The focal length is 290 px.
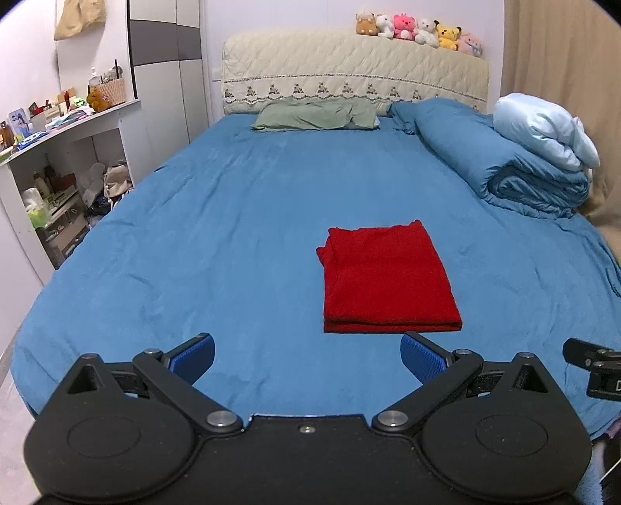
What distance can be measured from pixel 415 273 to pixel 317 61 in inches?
66.61

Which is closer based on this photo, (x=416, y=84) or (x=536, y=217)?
(x=536, y=217)

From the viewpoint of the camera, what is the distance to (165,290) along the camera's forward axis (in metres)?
0.50

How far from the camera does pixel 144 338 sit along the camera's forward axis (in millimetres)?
407

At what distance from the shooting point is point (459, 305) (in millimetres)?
474

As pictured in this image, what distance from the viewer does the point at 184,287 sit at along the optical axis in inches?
19.88

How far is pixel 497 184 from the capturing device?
73.6 centimetres

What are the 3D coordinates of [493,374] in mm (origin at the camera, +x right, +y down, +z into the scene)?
(66, 37, 83)

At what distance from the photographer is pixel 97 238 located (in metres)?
0.62

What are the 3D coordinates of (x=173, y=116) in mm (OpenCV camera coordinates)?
(-785, -896, 1359)

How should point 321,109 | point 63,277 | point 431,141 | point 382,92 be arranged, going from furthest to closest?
1. point 382,92
2. point 321,109
3. point 431,141
4. point 63,277

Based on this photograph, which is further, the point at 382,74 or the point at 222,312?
the point at 382,74

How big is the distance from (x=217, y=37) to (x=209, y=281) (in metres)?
2.04

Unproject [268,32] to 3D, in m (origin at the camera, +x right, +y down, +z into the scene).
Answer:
(-0.276, -1.607, 1.431)

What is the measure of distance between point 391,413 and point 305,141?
1.29m

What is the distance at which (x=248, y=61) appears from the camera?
1.52 m

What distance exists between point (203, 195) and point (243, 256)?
1.133 feet

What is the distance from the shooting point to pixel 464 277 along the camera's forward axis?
0.53m

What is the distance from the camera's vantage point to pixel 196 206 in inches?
29.52

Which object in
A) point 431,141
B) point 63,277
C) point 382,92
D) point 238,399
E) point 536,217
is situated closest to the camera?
point 238,399

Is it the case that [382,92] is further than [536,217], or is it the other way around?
[382,92]

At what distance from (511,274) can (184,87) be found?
191.7cm

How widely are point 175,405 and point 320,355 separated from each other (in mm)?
360
